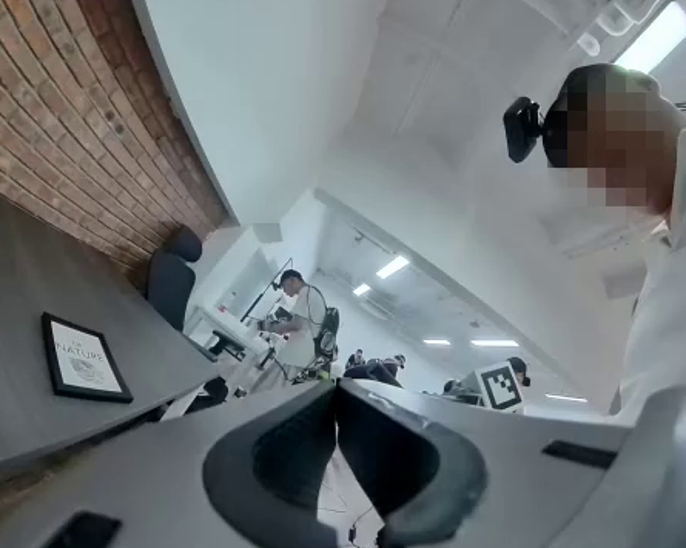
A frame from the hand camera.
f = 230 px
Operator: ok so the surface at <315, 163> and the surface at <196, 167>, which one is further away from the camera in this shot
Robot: surface at <315, 163>
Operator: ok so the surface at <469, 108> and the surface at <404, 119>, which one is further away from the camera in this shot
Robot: surface at <404, 119>
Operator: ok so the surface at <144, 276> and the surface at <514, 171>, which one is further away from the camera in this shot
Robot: surface at <514, 171>
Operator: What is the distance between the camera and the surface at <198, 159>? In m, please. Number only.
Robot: 1.01
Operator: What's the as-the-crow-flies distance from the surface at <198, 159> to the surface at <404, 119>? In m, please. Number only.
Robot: 1.89
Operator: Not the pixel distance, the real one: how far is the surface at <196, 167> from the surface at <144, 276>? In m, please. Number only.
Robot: 0.72
